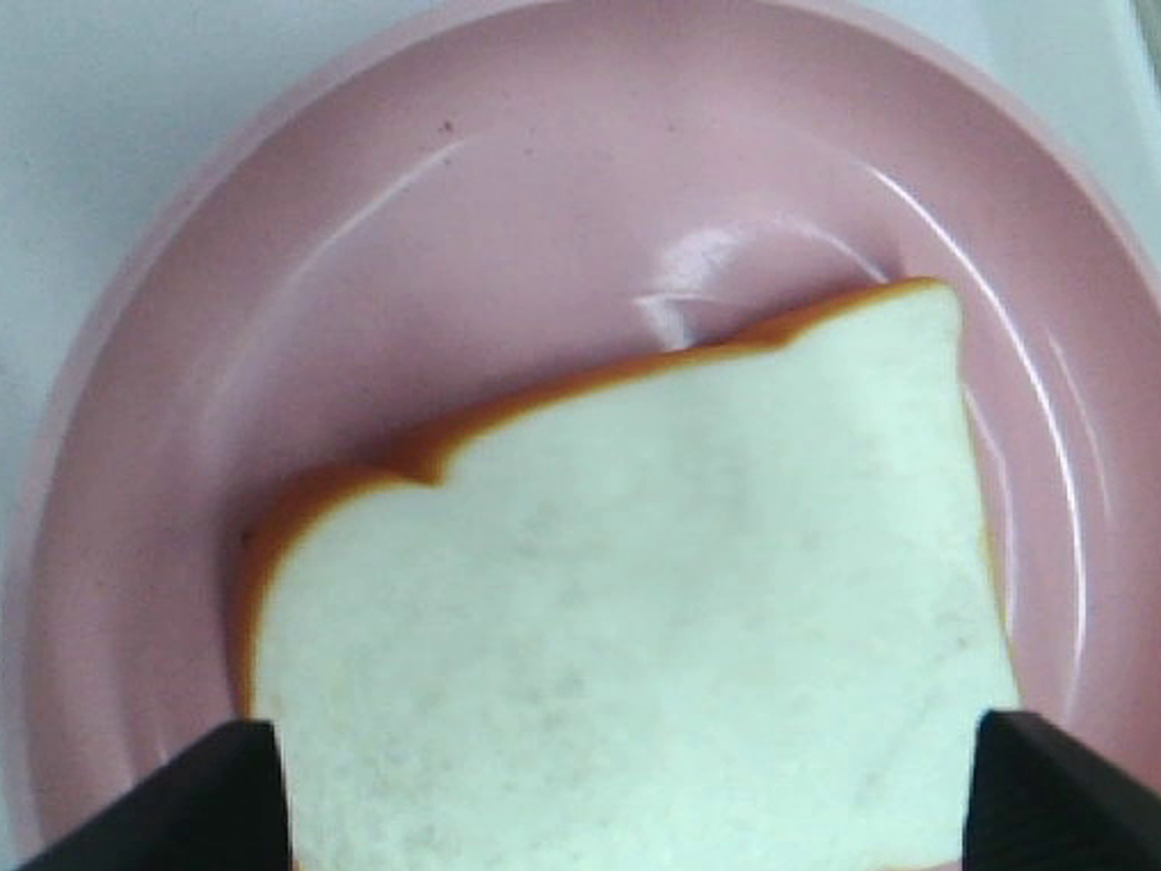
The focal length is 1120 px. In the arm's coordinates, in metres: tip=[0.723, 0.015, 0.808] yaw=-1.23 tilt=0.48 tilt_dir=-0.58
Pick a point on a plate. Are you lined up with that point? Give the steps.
Plate: at (508, 195)
Spot straight below the gripper: (486, 686)
Gap right in the image ≈ 0.009 m
Gap up in the image ≈ 0.075 m
Image right, in the arm's axes = (cos(yaw), sin(yaw)) = (cos(-1.23), sin(-1.23)) = (0.334, -0.942)
Image up, in the arm's axes = (-sin(yaw), cos(yaw)) = (0.942, 0.334)
Move = gap right · image right + gap up · image up = 0.009 · (0.334, -0.942) + 0.075 · (0.942, 0.334) = (0.074, 0.017) m
New position = tip + move = (0.723, 0.015) + (0.074, 0.017) = (0.797, 0.032) m
Length of the move = √(0.074² + 0.017²) = 0.076 m
Lined up (within 0.02 m)? 0.076 ≥ 0.02, so no
